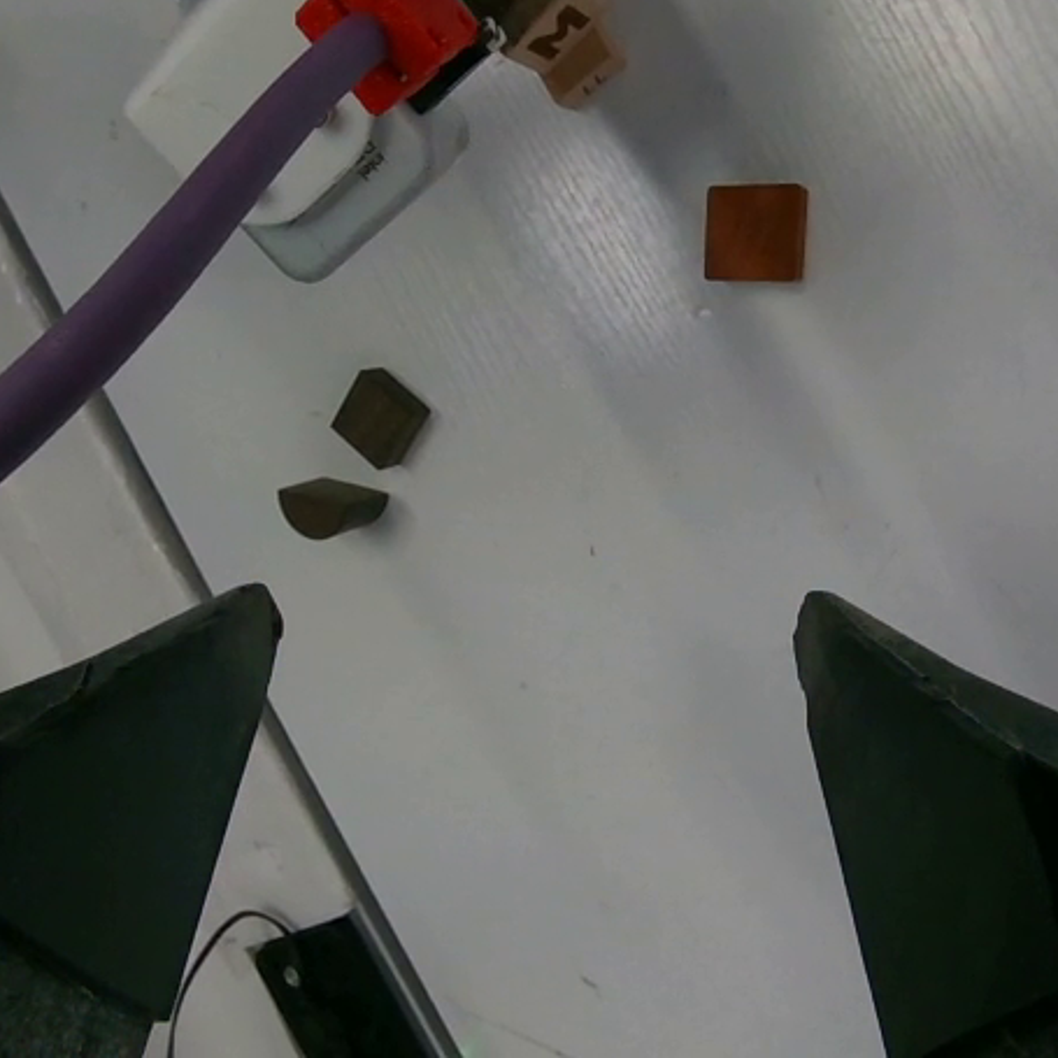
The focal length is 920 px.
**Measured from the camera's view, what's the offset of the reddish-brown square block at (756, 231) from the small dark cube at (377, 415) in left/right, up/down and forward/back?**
13.6cm right / 5.2cm up / 7.4cm back

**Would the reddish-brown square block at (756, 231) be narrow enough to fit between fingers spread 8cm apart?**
yes

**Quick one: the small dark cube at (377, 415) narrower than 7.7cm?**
yes

